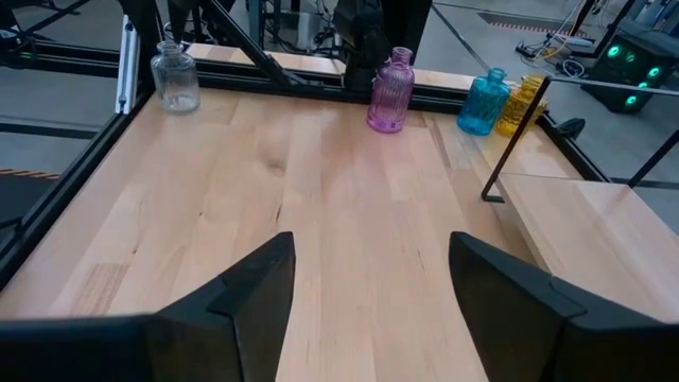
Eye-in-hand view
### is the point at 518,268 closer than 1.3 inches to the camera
no

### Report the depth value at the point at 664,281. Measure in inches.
13.9 inches

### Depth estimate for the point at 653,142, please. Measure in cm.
249.0 centimeters

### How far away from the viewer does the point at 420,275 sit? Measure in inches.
14.7 inches

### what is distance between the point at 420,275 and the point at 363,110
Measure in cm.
34.2 centimeters

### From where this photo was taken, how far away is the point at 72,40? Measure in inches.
93.2 inches

